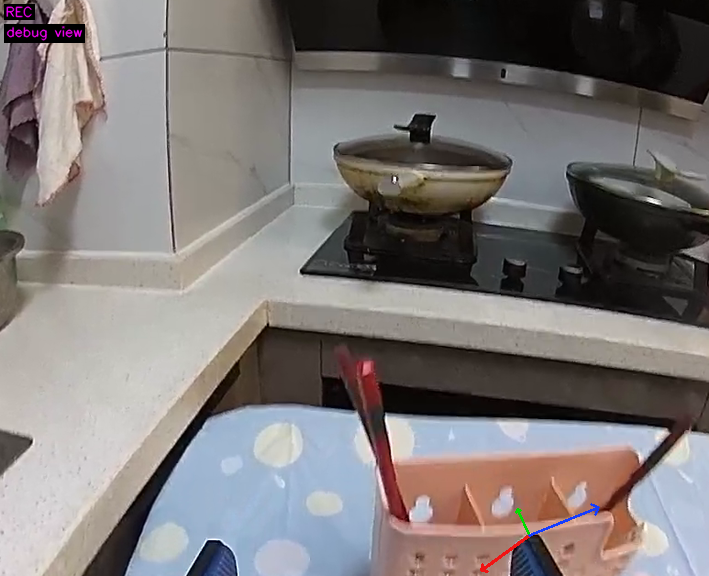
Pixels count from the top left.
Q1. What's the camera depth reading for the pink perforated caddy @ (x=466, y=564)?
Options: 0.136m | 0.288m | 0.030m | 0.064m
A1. 0.288m

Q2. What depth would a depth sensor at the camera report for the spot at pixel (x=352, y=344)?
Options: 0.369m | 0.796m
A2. 0.796m

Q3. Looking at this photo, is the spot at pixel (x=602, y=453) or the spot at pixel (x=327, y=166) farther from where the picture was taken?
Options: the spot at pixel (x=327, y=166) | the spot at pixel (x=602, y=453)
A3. the spot at pixel (x=327, y=166)

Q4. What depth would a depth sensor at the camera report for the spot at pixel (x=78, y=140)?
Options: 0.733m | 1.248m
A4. 0.733m

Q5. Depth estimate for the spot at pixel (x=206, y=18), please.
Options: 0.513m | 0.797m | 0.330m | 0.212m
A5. 0.797m

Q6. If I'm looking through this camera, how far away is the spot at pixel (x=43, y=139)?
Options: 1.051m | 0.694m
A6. 0.694m

